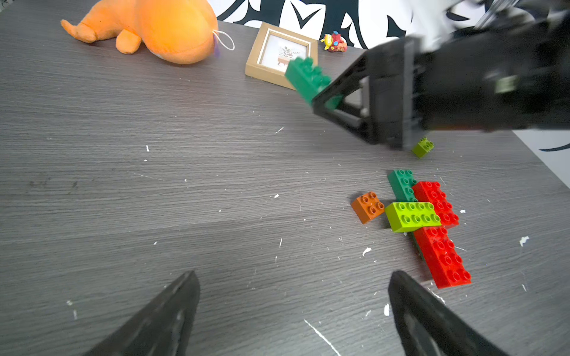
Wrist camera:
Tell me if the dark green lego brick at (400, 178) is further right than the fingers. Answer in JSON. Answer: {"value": true}
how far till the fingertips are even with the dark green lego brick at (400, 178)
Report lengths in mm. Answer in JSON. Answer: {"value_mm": 218}
